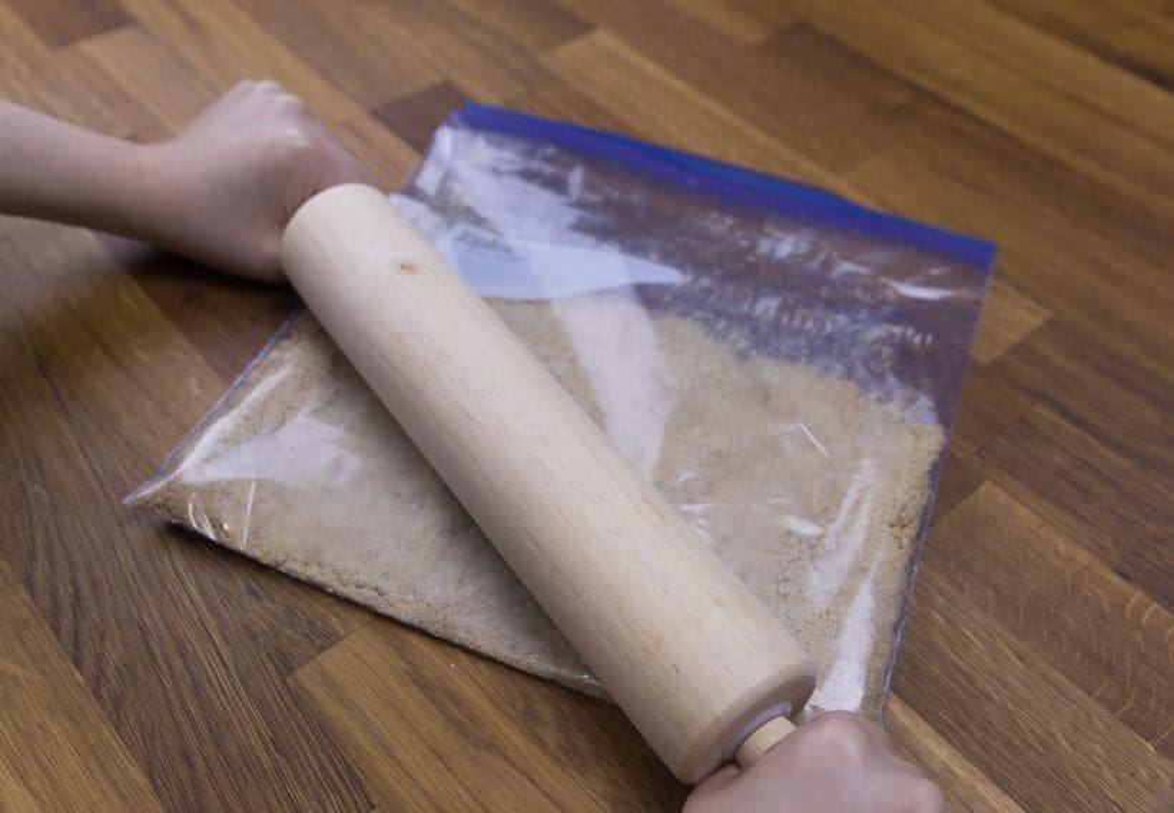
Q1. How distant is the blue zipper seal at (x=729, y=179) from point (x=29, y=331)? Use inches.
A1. 12.4 in

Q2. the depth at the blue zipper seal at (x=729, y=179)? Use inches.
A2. 28.4 in

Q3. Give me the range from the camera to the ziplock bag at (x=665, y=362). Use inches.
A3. 25.5 in

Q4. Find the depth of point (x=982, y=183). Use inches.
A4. 28.8 in

